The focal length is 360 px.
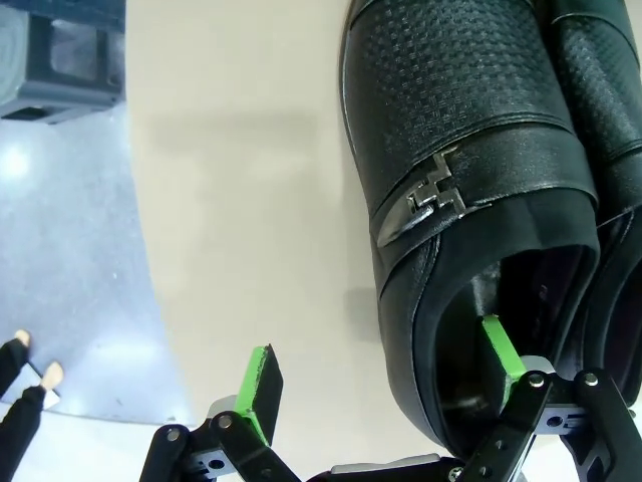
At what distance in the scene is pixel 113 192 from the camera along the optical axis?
3.385ft

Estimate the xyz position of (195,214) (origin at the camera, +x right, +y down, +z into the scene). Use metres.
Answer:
(-0.066, -0.017, 0.179)

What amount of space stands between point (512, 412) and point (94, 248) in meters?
1.314

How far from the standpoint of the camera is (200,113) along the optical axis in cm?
16.3

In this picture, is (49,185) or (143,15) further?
(49,185)

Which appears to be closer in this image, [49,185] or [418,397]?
[418,397]

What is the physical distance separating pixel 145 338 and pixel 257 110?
129.8 centimetres

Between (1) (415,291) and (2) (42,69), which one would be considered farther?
(2) (42,69)

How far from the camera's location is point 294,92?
164 mm

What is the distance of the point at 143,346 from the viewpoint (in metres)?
1.235

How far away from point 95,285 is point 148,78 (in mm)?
1250

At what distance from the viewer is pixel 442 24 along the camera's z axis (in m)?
0.110

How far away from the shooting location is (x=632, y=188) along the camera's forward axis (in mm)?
108

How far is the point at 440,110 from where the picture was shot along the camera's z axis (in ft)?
0.362

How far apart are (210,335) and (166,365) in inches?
49.70

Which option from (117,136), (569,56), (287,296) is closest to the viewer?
(569,56)

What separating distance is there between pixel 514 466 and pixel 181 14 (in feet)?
0.702

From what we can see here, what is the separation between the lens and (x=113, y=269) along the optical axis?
3.680ft

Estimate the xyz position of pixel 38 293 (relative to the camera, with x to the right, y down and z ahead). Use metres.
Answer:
(-1.142, 0.185, 1.135)

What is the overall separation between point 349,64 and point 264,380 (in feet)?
0.429

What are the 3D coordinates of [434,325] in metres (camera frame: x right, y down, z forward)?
(0.034, 0.024, 0.106)

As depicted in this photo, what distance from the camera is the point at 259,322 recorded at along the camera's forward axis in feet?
0.663

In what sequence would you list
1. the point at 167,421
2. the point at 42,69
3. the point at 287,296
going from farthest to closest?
the point at 167,421 → the point at 42,69 → the point at 287,296
